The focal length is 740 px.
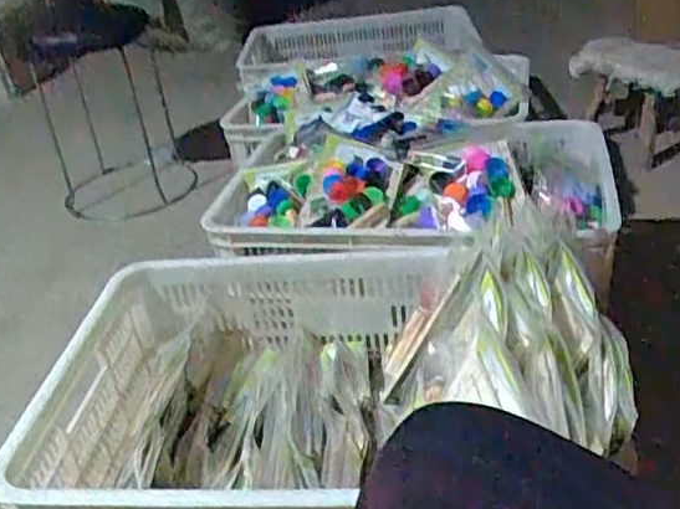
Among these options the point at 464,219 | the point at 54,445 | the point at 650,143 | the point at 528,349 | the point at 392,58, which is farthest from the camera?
the point at 650,143

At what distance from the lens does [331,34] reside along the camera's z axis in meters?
1.874

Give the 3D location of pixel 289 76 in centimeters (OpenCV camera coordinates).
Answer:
(-10.2, -35.7, 148.0)

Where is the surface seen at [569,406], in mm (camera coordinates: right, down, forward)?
(199, 132, 630)

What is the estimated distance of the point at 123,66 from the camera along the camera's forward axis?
5.762 ft

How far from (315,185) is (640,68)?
1.033 m

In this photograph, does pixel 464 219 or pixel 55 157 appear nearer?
pixel 464 219

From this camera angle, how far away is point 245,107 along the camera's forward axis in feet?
4.697

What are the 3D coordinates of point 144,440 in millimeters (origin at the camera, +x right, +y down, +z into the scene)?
(-204, 194, 775)

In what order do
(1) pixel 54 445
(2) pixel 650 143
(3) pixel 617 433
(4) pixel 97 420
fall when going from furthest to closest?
(2) pixel 650 143 → (4) pixel 97 420 → (1) pixel 54 445 → (3) pixel 617 433

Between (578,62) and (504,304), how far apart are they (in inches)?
44.84

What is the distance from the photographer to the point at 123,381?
0.959m

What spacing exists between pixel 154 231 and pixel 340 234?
83.4 cm

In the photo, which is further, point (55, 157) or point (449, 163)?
point (55, 157)

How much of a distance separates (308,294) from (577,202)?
403mm

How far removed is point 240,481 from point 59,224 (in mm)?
1119

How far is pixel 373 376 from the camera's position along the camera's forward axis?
1.030 metres

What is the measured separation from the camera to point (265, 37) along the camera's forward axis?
198.0 cm

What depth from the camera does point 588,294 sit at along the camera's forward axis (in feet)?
2.279

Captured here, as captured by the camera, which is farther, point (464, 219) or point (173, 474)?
point (464, 219)

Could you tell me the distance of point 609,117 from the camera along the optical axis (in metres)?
1.660

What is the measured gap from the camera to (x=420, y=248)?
3.163 ft

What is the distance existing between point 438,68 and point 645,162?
687 millimetres
